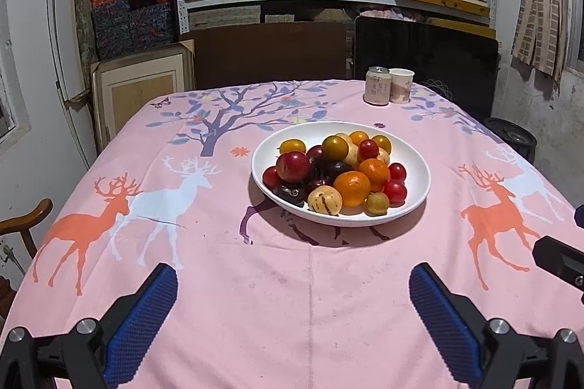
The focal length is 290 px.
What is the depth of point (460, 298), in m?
0.078
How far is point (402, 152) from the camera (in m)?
0.440
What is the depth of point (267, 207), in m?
0.372
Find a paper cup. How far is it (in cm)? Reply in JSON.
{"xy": [401, 77], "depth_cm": 64.7}
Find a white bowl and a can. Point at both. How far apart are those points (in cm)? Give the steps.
White bowl: at (310, 133), depth: about 49.1 cm
Can: at (378, 77), depth: about 63.6 cm
Difference in the image plane: about 24.7 cm
Depth difference = 63.6 - 49.1 = 14.5 cm
Total distance = sqrt(difference in the image plane^2 + depth difference^2) = sqrt(24.7^2 + 14.5^2) = 28.6 cm
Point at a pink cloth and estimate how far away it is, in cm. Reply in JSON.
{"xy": [292, 318], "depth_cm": 24.2}
